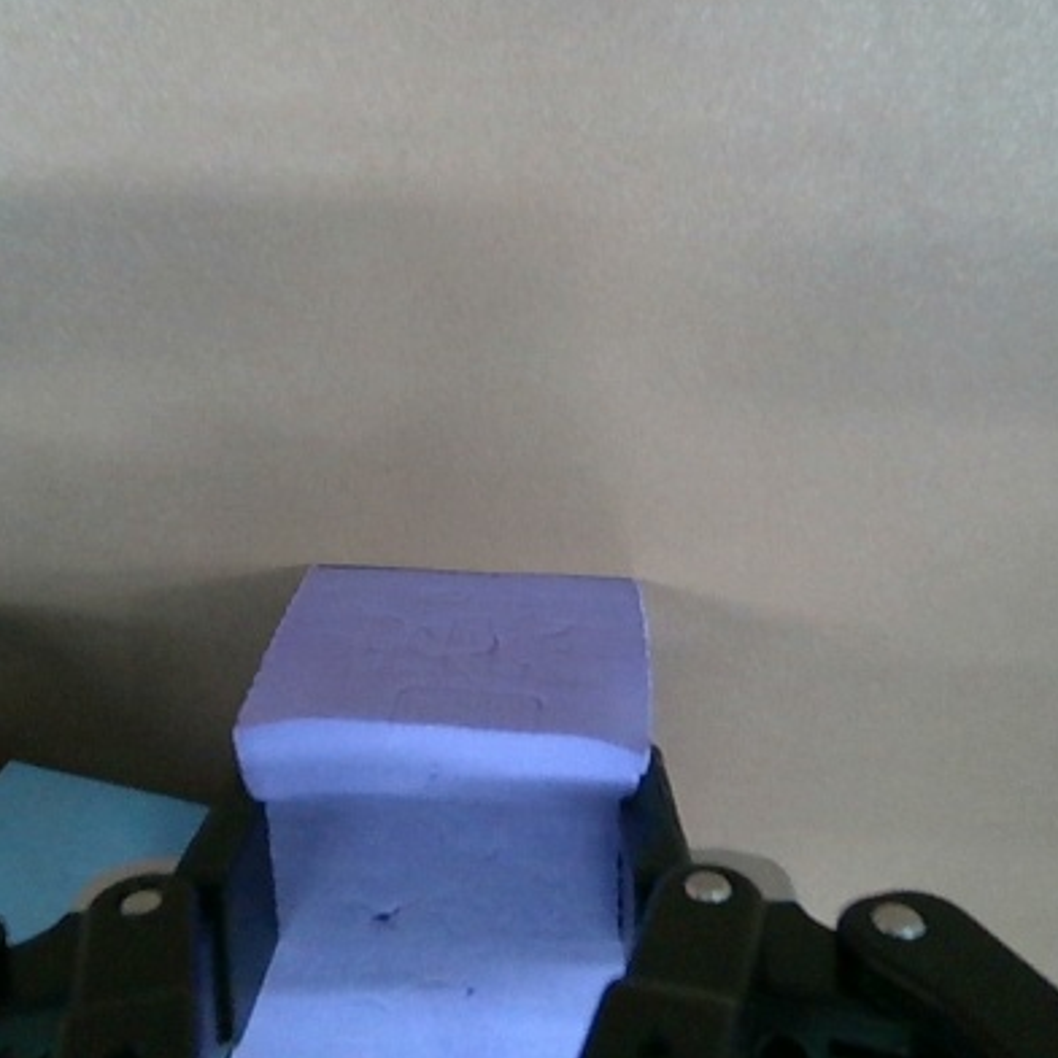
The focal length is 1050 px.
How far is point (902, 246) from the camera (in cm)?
17.5
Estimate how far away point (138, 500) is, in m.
0.189
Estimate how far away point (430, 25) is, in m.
0.169
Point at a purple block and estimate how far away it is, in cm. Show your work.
Position in the image: (408, 681)
Endpoints: (256, 685), (650, 675)
Apparent size = sqrt((650 - 256)^2 + (685 - 675)^2) = 394 px
True size: about 5.8 cm
Distance from the camera = focal length * true size / apparent size = 1050 * 5.8 / 394 = 15.5 cm
